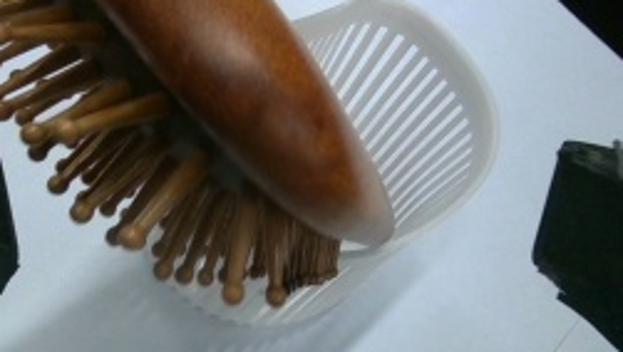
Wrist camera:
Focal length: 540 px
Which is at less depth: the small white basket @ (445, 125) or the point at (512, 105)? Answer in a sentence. Measured from the camera, the closer of the small white basket @ (445, 125) and the point at (512, 105) is the small white basket @ (445, 125).
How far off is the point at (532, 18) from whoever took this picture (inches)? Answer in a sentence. The estimated depth of the point at (532, 18) from the camera is 18.7 inches.
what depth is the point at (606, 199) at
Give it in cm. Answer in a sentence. The point at (606, 199) lies at roughly 8.2 centimetres from the camera.
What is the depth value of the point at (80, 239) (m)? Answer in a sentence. The point at (80, 239) appears at a camera distance of 0.221 metres.
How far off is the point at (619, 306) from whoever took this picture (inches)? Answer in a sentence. The range from the camera to the point at (619, 306) is 3.2 inches.
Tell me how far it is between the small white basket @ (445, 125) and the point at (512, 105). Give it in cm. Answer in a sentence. The small white basket @ (445, 125) and the point at (512, 105) sit about 18.3 centimetres from each other.
